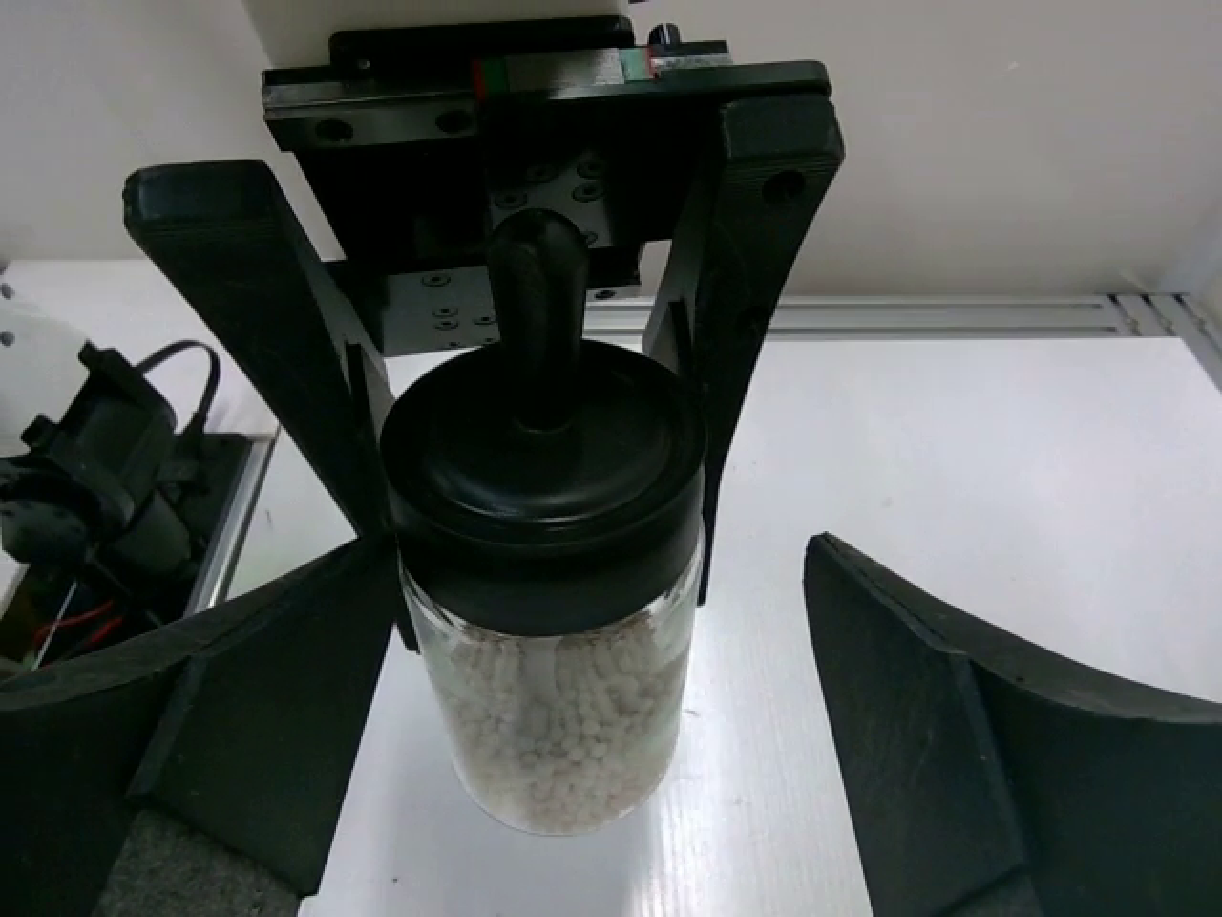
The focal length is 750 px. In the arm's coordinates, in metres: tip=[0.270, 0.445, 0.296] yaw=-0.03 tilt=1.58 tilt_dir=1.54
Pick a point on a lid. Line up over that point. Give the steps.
Lid: at (545, 453)
Where the gripper would land: (598, 549)
Error right in the picture ≈ -0.009 m
Error up in the picture ≈ 0.003 m
Picture right, in the arm's axes = (cos(yaw), sin(yaw)) = (cos(-0.03), sin(-0.03)) = (1.000, -0.030)
Picture up, in the arm's axes = (-sin(yaw), cos(yaw)) = (0.030, 1.000)
Move = error right × picture right + error up × picture up = -0.009 × (1.000, -0.030) + 0.003 × (0.030, 1.000) = (-0.009, 0.003) m
Goal = tip + move = (0.270, 0.445) + (-0.009, 0.003) = (0.261, 0.448) m
Distance to move = √((-0.009)² + 0.003²) = 0.009 m
Lined up before the move (within 0.02 m)? 0.009 < 0.02, so yes
